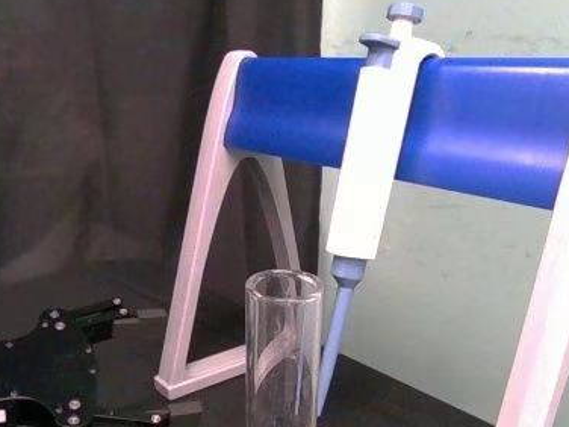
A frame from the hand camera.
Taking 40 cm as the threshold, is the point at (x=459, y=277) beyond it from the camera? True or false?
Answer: True.
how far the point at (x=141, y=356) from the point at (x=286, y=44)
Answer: 47.9 cm.
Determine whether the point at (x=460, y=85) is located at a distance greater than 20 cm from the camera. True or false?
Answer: True.
